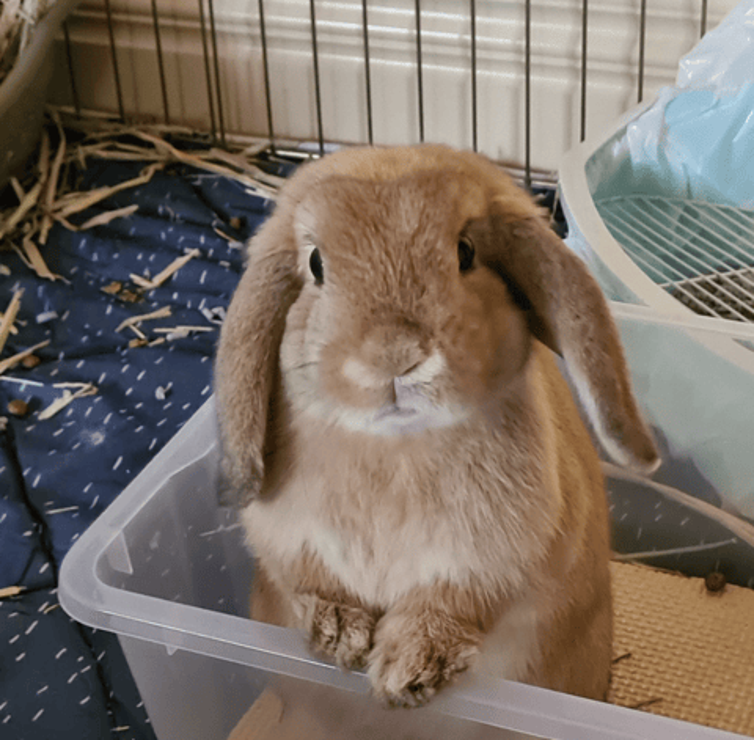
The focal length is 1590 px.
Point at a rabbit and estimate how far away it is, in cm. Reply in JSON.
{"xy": [426, 428], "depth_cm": 53.3}
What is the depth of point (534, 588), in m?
0.586
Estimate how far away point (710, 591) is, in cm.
78.8
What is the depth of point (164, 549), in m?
0.683
